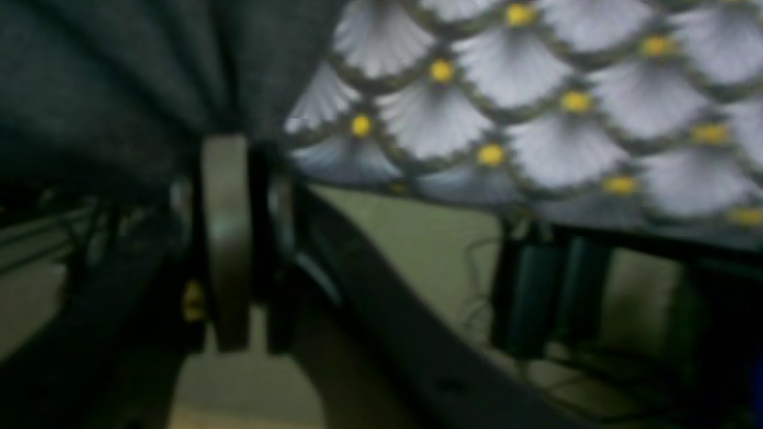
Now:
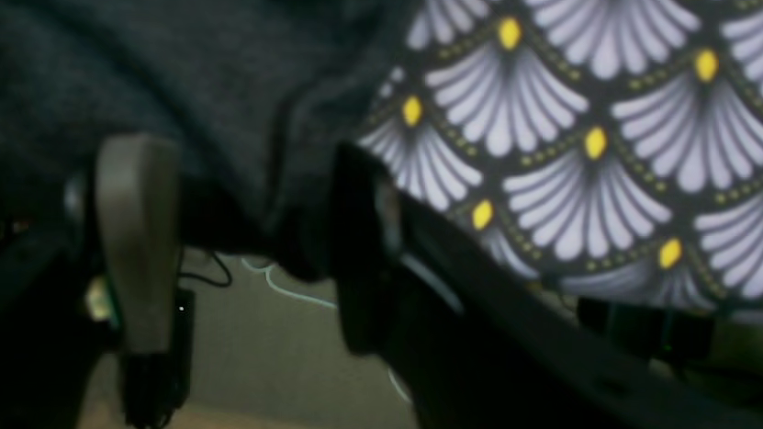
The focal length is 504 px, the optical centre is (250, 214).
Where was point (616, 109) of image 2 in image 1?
[447, 49]
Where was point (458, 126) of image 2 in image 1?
[335, 58]
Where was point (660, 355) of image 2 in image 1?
[558, 338]
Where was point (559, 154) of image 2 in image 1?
[407, 81]
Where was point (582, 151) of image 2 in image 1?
[423, 79]
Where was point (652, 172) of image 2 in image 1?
[472, 95]
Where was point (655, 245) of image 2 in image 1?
[475, 150]
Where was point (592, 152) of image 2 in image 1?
[431, 79]
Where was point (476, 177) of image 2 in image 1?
[348, 97]
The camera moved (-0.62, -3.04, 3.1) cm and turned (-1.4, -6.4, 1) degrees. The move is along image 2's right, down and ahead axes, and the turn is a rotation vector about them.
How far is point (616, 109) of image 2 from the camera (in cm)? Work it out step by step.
In image 1: (447, 49)
Lens distortion: small
Corrected for the turn = (447, 49) rotated by (1.4, 6.4, -1) degrees = (514, 22)
Disparity in x = 514 - 616 = -102 px
Pixels from centre = 514 - 250 = 264 px
Depth = (focal length · move right - pixels from centre · move ahead) / disparity = (504 · (-0.62) - 264 · 3.1) / (-102) = (-312.48 - 818.4) / (-102) = -1130.88 / (-102) = 11.1 cm
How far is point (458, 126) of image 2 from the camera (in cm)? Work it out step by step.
In image 1: (335, 58)
Lens distortion: small
Corrected for the turn = (335, 58) rotated by (1.4, 6.4, -1) degrees = (392, 38)
Disparity in y = 38 - 126 = -88 px
Pixels from centre = 38 - 214 = -176 px
Depth = (focal length · move down - pixels from centre · move ahead) / disparity = (504 · (-3.04) - (-176) · 3.1) / (-88) = (-1532.16 - (-545.6)) / (-88) = -986.56 / (-88) = 11.2 cm
